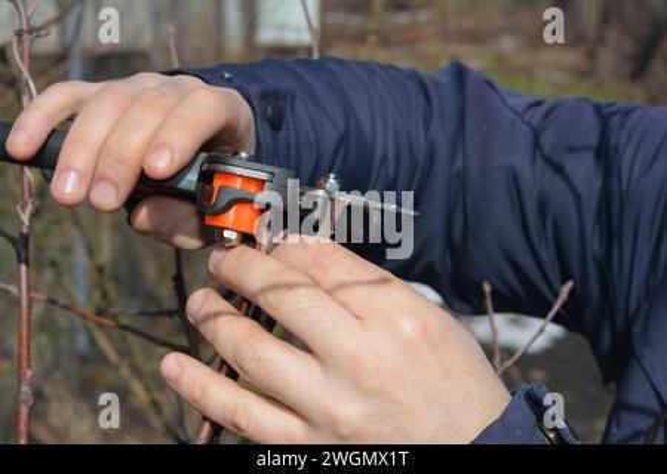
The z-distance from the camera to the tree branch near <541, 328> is 942 mm.
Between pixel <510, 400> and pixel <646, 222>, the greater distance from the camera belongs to pixel <646, 222>.
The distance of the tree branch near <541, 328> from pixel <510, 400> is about 216 mm.
